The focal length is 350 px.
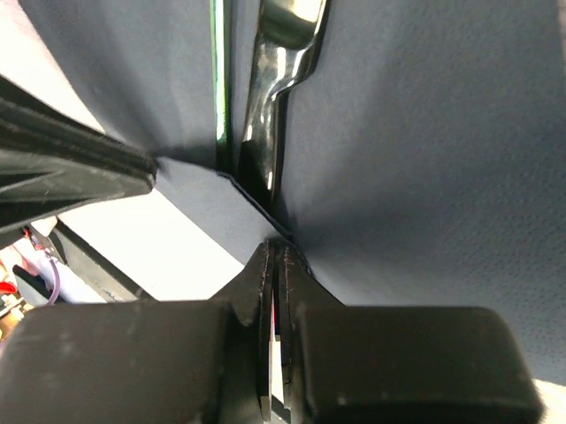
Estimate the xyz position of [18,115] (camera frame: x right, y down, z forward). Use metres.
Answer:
(-0.097, -0.035, 0.125)

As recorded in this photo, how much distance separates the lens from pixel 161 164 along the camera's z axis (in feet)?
0.54

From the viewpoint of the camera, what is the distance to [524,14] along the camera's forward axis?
6.6 centimetres

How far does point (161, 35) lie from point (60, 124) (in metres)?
0.05

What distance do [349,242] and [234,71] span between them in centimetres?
7.3

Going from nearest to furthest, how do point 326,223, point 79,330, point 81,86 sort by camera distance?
1. point 79,330
2. point 326,223
3. point 81,86

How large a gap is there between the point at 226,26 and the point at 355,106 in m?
0.05

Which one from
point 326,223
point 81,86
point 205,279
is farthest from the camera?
point 205,279

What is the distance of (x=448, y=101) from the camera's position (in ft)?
0.27

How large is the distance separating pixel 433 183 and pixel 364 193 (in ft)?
0.07

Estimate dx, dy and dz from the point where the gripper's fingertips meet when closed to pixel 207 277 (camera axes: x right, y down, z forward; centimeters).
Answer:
(-4.8, 2.6, 7.9)

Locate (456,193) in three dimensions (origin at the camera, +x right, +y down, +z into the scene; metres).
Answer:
(0.047, -0.005, 0.094)

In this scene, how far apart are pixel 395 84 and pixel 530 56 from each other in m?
0.03

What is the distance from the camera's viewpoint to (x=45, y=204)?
0.15 m

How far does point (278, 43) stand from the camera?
0.10 meters

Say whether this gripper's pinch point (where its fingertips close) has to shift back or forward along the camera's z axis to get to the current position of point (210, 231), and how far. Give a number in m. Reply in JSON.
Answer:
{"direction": "forward", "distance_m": 0.029}

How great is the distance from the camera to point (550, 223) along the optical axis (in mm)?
84

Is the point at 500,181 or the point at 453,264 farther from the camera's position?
the point at 453,264

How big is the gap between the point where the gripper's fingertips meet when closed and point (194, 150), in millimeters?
59

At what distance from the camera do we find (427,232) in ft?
0.35

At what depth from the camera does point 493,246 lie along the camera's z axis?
9.6 cm

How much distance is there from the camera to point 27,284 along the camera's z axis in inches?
28.75

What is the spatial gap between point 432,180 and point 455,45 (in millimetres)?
35

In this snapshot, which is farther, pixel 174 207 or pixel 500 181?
pixel 174 207

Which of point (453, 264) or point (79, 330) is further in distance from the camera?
point (453, 264)

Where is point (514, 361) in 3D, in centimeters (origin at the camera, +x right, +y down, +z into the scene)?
(2.1, 1.4, 3.1)

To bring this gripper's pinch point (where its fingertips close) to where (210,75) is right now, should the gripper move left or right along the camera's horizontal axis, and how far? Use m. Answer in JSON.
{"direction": "left", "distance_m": 0.024}
